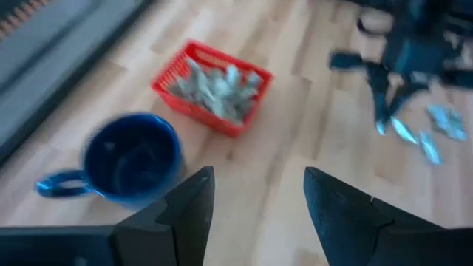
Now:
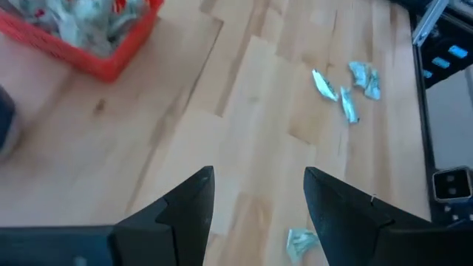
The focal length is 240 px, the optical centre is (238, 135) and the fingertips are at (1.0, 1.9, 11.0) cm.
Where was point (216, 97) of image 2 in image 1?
[310, 144]
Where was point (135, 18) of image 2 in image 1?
[253, 92]
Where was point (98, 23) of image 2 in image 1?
[230, 98]
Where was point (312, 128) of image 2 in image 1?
[394, 169]
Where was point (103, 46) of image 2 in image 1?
[232, 113]
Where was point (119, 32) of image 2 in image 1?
[241, 102]
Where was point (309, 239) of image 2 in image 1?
out of view
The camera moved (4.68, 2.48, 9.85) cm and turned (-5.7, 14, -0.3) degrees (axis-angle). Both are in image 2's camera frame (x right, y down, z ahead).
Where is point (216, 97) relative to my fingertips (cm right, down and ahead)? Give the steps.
In image 1: (310, 144)
Lens distortion: small
Without the rotation = (310, 144) rotated by (5.7, -14, 0.3) degrees = (249, 120)
Disparity in x = 249 - 216 = 33 px
Pixels from centre = 249 - 238 = 11 px
Depth = (focal length · move right - pixels from centre · move ahead) / disparity = (240 · 4.68 - 11 · 9.85) / 33 = (1123.2 - 108.35) / 33 = 1014.85 / 33 = 30.8 cm
Right of the camera = (x - centre x) · depth / focal length = (216 - 238) · 30.8 / 240 = -2.8 cm
Down from the camera = (y - centre y) · depth / focal length = (97 - 135) · 30.8 / 240 = -4.9 cm
Offset = (right, down, depth) - fingertips = (-2.8, -4.9, 30.8) - (1.0, 1.9, 11.0) = (-3.8, -6.8, 19.8) cm
Would closing now pinch that exact spot? no
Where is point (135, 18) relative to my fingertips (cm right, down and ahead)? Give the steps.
In image 1: (253, 92)
Lens distortion: small
Without the rotation = (253, 92) rotated by (5.7, -14, 0.3) degrees = (194, 66)
Disparity in x = 194 - 135 = 59 px
Pixels from centre = 194 - 238 = -44 px
Depth = (focal length · move right - pixels from centre · move ahead) / disparity = (240 · 4.68 - (-44) · 9.85) / 59 = (1123.2 - (-433.4)) / 59 = 1556.6 / 59 = 26.4 cm
Right of the camera = (x - centre x) · depth / focal length = (135 - 238) · 26.4 / 240 = -11.3 cm
Down from the camera = (y - centre y) · depth / focal length = (18 - 135) · 26.4 / 240 = -12.9 cm
Offset = (right, down, depth) - fingertips = (-11.3, -12.9, 26.4) - (1.0, 1.9, 11.0) = (-12.3, -14.8, 15.4) cm
Would closing now pinch that exact spot? no
